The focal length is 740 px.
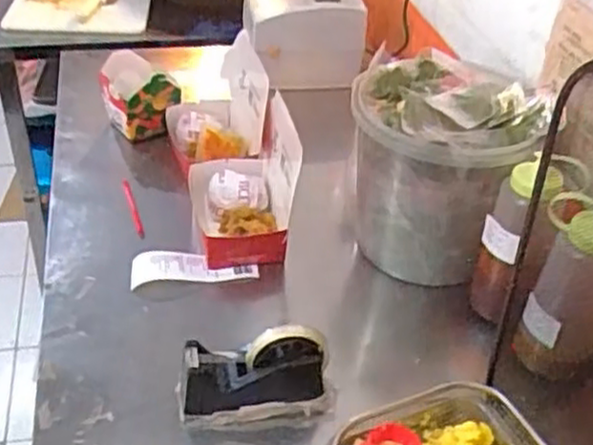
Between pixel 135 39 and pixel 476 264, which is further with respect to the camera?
pixel 135 39

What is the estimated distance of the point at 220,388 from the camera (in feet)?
2.627

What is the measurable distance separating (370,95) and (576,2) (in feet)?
0.912

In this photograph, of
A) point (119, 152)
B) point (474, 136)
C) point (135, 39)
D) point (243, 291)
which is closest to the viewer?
point (474, 136)

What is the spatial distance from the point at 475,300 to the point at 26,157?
112.2 cm

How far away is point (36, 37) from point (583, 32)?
1.115m

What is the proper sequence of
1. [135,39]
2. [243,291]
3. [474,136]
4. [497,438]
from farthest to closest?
[135,39] > [243,291] > [474,136] > [497,438]

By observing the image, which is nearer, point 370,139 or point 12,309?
point 370,139

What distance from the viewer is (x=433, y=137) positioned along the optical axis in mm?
850

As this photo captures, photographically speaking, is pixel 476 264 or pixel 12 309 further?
pixel 12 309

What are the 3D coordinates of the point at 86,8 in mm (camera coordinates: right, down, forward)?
(-443, -452, 1552)

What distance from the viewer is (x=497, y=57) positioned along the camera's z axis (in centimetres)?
109.2

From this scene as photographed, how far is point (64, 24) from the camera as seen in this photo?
1570 millimetres

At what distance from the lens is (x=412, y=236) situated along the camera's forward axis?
956mm

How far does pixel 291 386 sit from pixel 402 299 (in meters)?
0.278

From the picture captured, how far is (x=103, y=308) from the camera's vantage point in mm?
927

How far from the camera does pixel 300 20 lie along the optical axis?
1371 millimetres

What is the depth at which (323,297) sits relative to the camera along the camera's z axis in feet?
3.598

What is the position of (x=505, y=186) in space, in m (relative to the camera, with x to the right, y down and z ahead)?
(0.251, -0.043, 0.880)

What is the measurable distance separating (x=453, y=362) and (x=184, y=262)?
1.253 feet

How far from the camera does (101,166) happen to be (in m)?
1.177

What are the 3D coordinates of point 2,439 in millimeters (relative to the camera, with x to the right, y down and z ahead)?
(-700, 517, 1756)

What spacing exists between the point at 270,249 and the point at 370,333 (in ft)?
0.663
